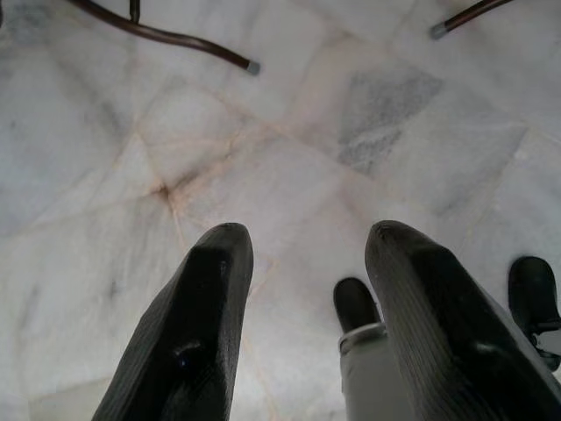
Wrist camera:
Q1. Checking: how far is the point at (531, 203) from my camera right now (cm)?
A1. 67

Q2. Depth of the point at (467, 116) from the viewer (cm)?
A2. 70

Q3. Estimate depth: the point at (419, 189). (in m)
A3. 0.69

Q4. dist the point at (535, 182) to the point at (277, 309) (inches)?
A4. 22

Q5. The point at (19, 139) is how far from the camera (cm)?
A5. 82

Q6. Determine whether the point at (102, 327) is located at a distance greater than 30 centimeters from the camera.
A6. yes

